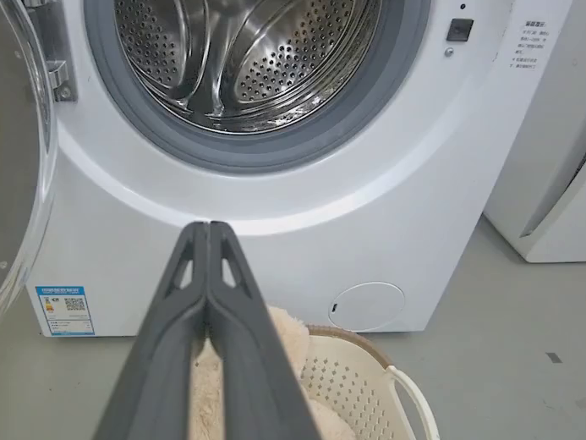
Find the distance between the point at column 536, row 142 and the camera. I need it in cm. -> 87.1
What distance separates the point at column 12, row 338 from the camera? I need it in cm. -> 60.3
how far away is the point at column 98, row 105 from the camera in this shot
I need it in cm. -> 41.2
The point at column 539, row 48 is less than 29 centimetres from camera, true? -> no
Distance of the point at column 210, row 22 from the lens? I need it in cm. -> 71.2
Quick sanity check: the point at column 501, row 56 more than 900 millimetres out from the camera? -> no
